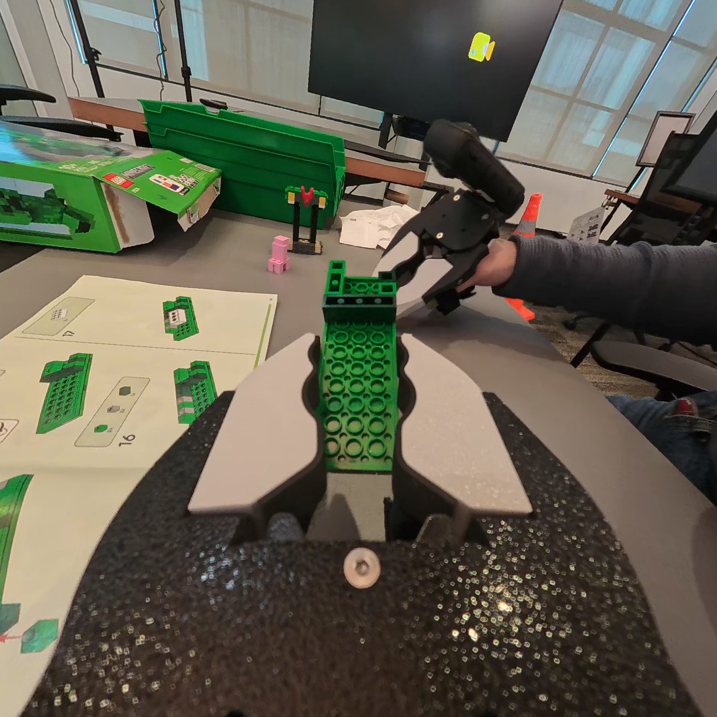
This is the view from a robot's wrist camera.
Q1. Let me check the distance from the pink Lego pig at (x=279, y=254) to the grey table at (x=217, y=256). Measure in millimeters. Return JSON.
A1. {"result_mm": 81}

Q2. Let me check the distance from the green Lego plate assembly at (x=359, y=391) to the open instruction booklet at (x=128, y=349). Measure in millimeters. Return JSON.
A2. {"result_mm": 206}

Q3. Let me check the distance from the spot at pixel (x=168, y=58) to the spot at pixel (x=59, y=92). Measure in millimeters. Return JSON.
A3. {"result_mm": 1060}

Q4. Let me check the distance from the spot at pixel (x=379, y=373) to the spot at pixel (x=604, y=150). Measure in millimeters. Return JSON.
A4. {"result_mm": 5805}

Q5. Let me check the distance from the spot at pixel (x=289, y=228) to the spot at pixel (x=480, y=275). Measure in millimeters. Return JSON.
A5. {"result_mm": 338}

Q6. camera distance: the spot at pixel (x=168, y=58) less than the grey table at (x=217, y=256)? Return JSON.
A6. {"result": false}

